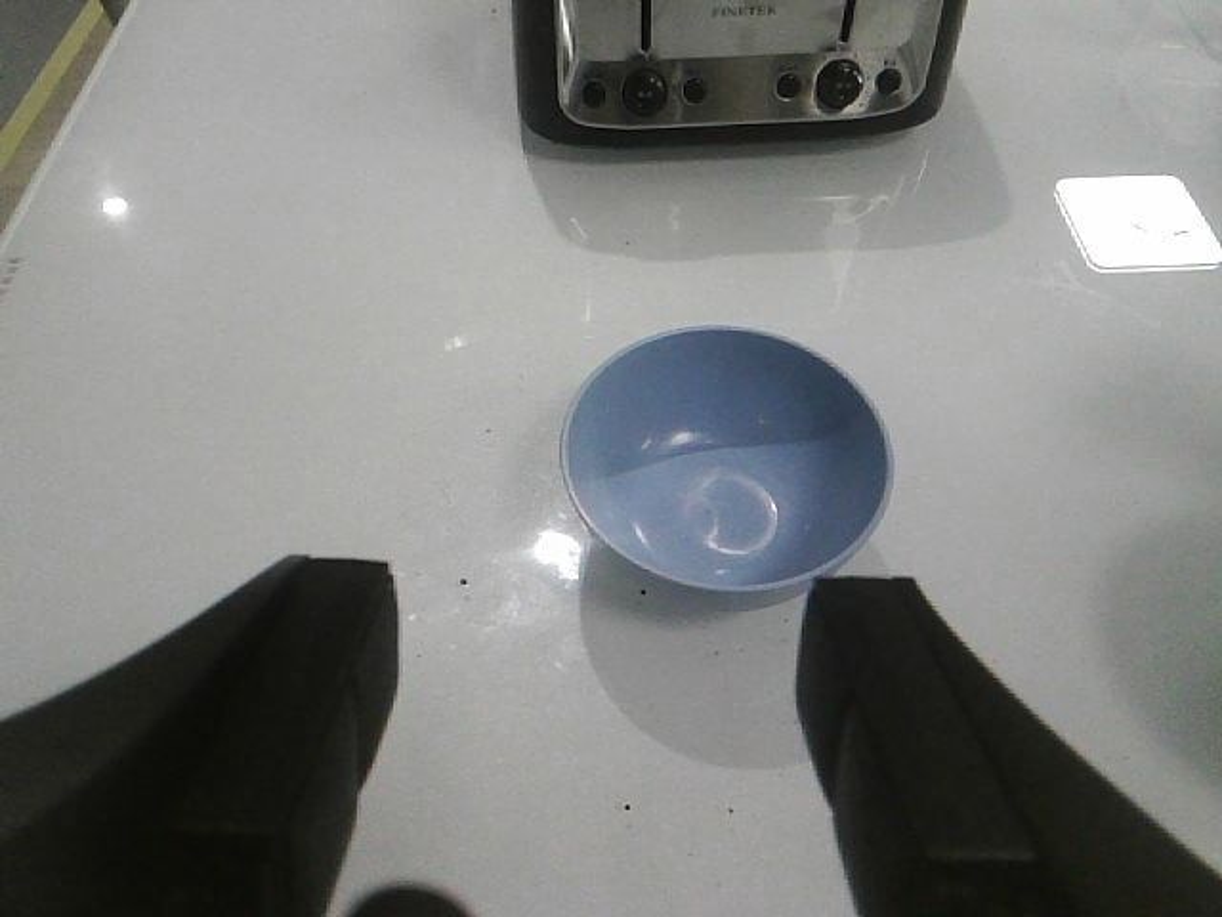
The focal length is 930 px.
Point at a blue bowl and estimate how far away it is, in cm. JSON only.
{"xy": [728, 459], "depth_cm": 43.7}
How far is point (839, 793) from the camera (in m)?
0.097
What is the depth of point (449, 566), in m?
0.411
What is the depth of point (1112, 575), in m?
0.402
